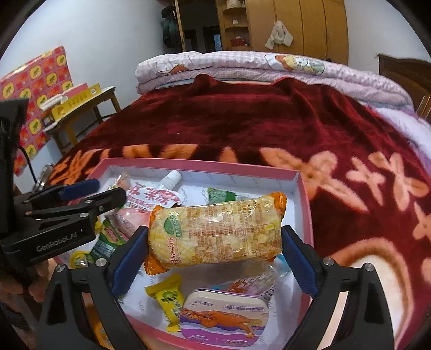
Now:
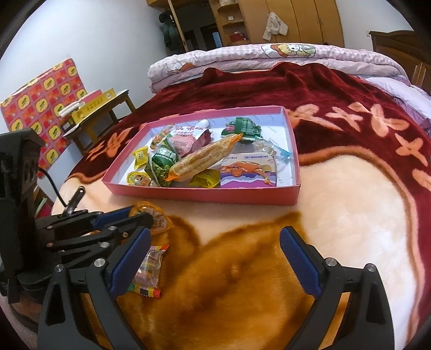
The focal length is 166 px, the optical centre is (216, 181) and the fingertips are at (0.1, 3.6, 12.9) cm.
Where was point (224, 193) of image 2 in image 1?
[182, 341]
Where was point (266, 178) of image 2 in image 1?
[250, 333]
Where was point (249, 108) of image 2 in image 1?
[245, 166]
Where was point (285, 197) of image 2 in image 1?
out of view
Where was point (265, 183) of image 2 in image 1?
[247, 337]
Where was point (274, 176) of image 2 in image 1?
[262, 329]
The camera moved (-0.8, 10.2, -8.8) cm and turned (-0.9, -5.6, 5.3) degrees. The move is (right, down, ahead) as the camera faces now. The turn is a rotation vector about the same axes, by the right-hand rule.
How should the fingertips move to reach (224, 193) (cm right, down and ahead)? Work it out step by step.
Match in image 1: (182, 341)
Lens distortion: too large to triangulate
Depth: about 16.1 cm
Right of the camera = (x - centre x) * depth / focal length = (224 - 216) * 16.1 / 166 = 0.8 cm
Down from the camera = (y - centre y) * depth / focal length = (193 - 181) * 16.1 / 166 = 1.2 cm
Offset = (right, down, depth) - fingertips = (0.8, 1.2, 16.1) - (0.1, 3.6, 12.9) = (0.7, -2.4, 3.2) cm
Between the fingers? no
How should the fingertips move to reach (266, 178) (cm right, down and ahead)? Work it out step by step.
Match in image 1: (250, 333)
Lens distortion: too large to triangulate
Depth: about 16.0 cm
Right of the camera: about 5.0 cm
Down from the camera: about -0.2 cm
Offset = (right, down, depth) - fingertips = (5.0, -0.2, 16.0) - (0.1, 3.6, 12.9) = (4.9, -3.8, 3.1) cm
Between the fingers? no
